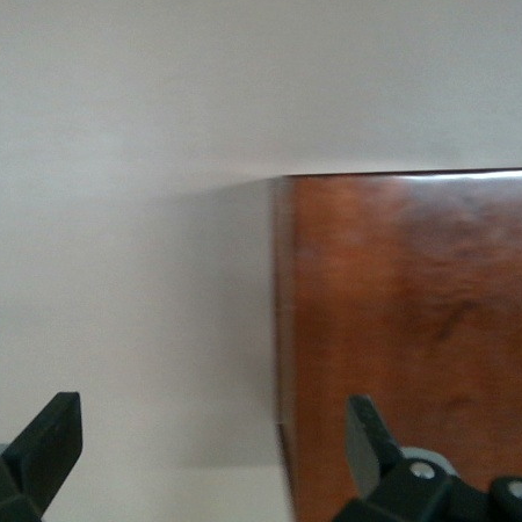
fingertip-to-block distance = 29 centimetres
